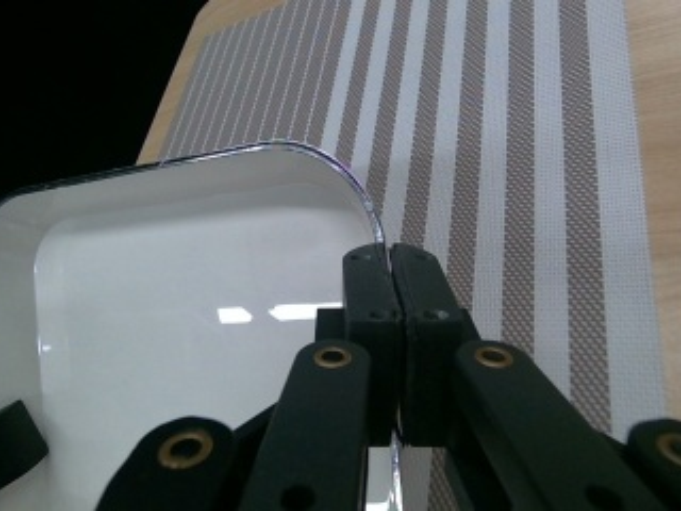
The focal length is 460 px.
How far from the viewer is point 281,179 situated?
0.538 feet

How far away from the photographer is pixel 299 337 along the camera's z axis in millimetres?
157

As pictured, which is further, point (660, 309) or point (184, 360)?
point (184, 360)

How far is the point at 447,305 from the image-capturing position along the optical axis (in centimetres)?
8.1

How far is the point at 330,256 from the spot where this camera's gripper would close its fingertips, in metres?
0.048

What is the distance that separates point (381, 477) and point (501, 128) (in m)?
0.155

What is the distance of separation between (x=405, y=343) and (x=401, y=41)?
0.756 feet

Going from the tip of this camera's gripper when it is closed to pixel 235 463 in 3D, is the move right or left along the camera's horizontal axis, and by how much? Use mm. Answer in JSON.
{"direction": "left", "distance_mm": 23}

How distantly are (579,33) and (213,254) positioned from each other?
0.611 feet

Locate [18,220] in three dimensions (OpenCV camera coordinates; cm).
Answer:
(-12.8, -1.4, 18.4)

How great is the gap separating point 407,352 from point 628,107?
16.1cm

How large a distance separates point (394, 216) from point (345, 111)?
0.267 ft

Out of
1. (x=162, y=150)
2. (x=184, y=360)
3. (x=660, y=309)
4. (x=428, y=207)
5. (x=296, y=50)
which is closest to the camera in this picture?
(x=660, y=309)

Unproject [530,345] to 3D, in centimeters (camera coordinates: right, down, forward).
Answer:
(6.7, 3.2, 16.1)

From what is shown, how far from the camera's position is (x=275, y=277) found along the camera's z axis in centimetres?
16.4

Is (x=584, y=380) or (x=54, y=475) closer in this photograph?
(x=584, y=380)

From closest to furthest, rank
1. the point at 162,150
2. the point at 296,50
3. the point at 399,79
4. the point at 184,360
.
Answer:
the point at 184,360 < the point at 399,79 < the point at 296,50 < the point at 162,150

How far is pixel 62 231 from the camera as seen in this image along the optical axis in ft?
0.629

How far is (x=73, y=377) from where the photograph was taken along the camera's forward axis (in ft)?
0.589

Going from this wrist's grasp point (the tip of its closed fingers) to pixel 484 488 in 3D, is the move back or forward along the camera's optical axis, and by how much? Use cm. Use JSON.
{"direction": "back", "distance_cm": 4.6}

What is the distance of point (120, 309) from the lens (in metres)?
0.179

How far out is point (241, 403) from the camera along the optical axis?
0.162 meters

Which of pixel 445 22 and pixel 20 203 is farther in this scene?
pixel 445 22

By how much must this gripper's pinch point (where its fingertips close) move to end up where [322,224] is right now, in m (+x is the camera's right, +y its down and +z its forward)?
(-0.017, -0.017, 0.049)

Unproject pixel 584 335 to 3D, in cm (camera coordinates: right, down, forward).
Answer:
(8.2, 2.7, 15.4)

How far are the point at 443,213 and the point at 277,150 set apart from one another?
3.51 inches

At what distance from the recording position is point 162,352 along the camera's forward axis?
0.565 feet
